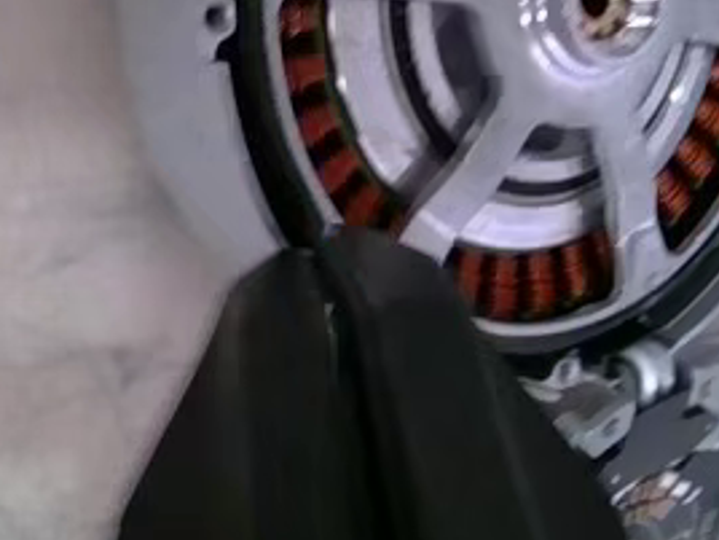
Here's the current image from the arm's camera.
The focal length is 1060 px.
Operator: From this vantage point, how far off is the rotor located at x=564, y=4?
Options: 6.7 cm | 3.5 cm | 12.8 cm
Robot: 12.8 cm
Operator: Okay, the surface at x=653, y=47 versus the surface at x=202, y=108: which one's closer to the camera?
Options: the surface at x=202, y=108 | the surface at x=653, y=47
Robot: the surface at x=202, y=108
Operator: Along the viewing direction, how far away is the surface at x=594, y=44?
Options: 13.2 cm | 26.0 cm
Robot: 13.2 cm
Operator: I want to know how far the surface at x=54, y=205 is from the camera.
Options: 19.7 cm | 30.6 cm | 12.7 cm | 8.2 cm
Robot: 12.7 cm
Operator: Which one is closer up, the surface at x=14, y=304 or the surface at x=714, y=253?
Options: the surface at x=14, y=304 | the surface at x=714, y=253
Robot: the surface at x=14, y=304
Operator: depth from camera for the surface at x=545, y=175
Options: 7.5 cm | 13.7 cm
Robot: 13.7 cm
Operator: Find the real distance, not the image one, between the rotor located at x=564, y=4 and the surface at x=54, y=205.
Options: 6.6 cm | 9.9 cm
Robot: 6.6 cm
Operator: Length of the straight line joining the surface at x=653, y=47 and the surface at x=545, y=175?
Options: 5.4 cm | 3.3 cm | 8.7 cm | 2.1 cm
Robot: 2.1 cm
